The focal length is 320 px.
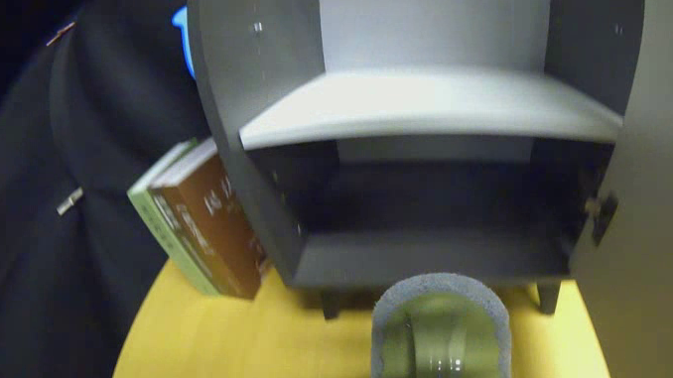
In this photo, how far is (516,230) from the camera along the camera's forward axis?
13.39 inches

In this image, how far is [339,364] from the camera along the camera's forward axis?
13.32 inches

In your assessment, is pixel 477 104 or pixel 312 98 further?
pixel 312 98

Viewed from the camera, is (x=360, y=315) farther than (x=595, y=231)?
Yes

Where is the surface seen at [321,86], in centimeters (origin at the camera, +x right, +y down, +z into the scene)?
(-2.8, -14.8, 39.8)

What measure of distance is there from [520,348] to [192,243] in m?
0.454

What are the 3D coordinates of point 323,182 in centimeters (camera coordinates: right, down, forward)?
(-2.0, -1.2, 47.8)

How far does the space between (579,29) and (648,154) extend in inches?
10.30

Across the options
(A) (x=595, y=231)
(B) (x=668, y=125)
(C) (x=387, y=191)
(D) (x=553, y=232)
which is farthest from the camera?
(C) (x=387, y=191)

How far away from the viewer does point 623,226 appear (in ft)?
0.571

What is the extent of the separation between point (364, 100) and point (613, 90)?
25.1cm

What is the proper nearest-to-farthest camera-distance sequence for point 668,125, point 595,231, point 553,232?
1. point 668,125
2. point 595,231
3. point 553,232

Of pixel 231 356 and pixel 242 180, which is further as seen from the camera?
pixel 231 356

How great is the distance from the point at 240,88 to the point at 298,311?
0.332 meters

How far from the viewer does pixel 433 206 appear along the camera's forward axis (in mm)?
411

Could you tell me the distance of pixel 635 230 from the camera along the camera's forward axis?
0.158 metres

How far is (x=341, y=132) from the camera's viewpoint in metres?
0.275

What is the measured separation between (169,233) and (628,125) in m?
0.531

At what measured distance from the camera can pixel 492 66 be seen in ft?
1.456

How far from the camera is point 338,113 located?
28.2cm

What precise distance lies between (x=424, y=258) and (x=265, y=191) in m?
0.185

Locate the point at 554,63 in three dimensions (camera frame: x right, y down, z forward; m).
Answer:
(0.291, -0.238, 0.377)

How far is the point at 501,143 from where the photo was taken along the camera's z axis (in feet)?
1.569
